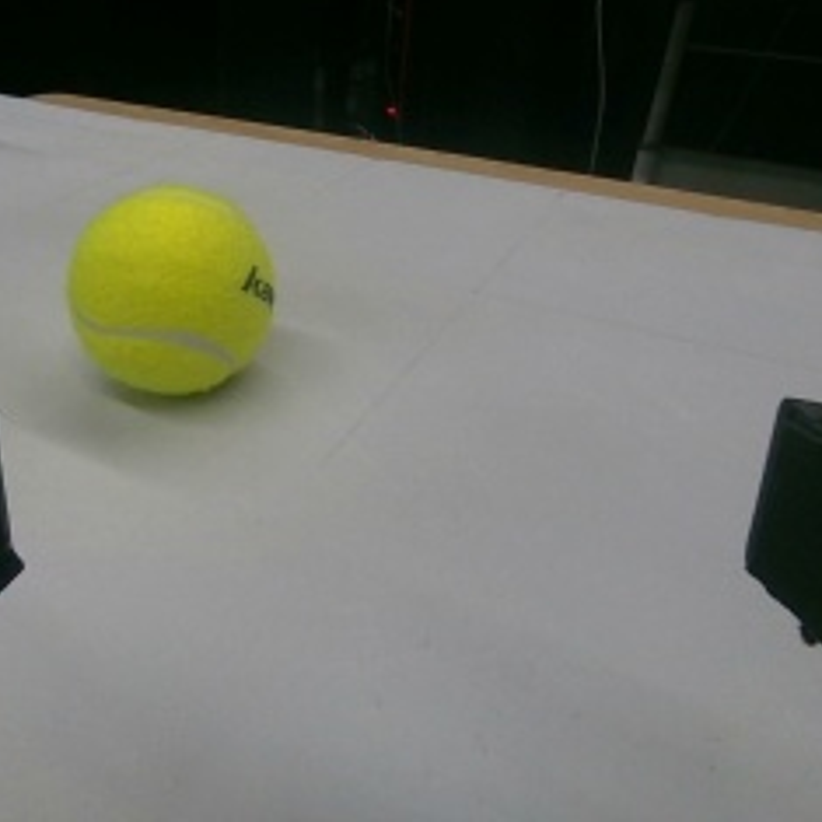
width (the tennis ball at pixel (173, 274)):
61 millimeters
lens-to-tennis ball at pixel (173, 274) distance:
214 millimeters
